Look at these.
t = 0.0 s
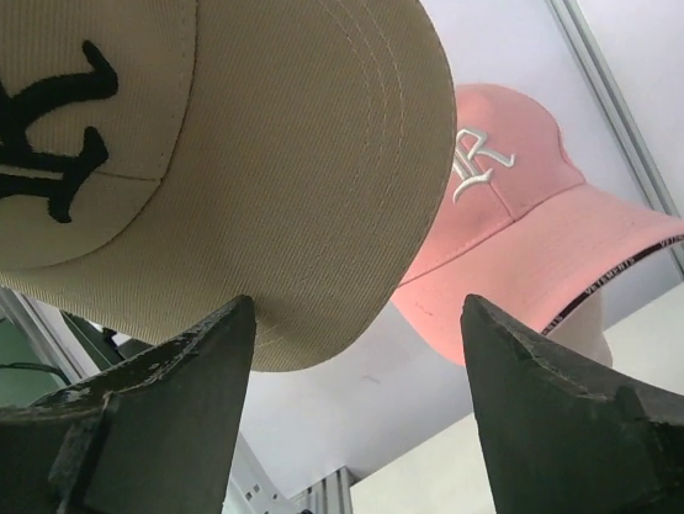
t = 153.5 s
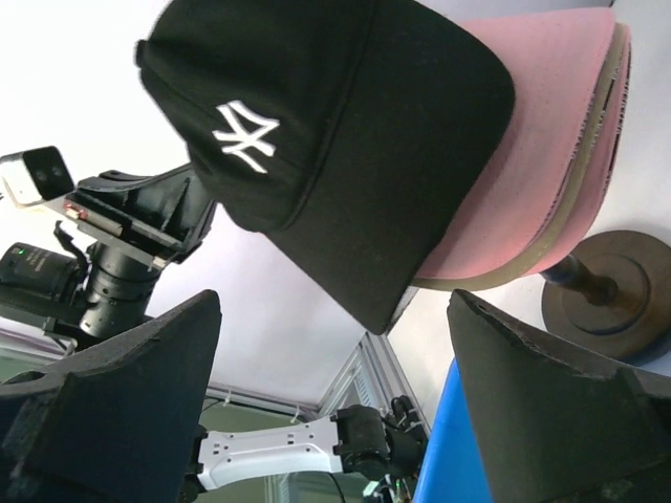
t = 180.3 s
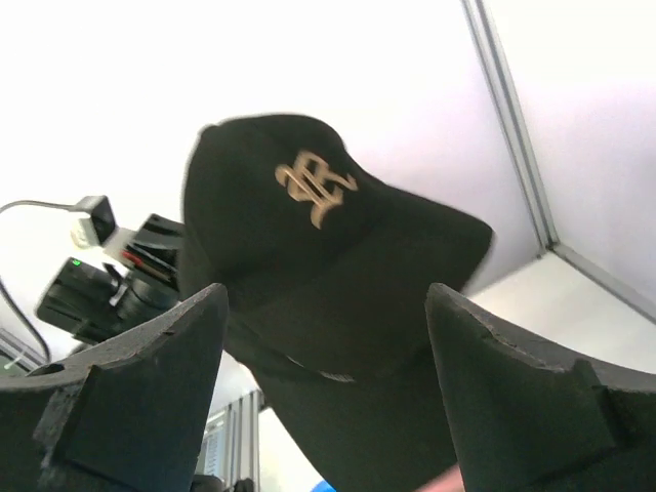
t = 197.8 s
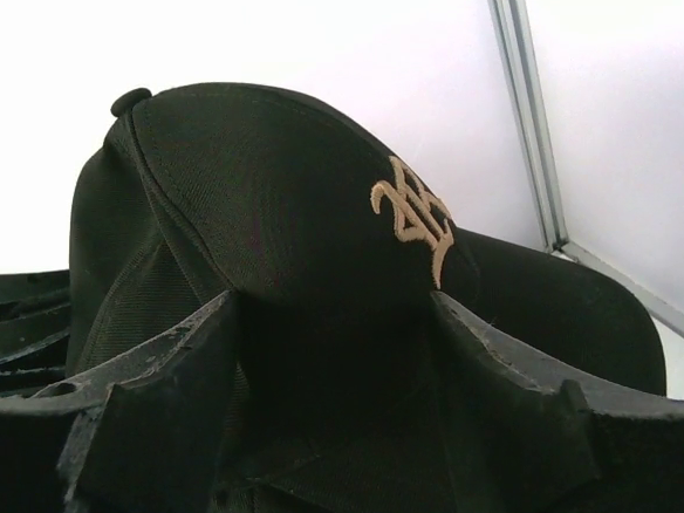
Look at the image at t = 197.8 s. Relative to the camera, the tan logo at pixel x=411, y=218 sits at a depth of 147mm.
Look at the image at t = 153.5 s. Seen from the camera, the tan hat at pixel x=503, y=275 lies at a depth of 206mm.
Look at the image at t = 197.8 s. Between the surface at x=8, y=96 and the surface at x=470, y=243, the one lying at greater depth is the surface at x=8, y=96.
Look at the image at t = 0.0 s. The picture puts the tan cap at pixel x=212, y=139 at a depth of 140mm.
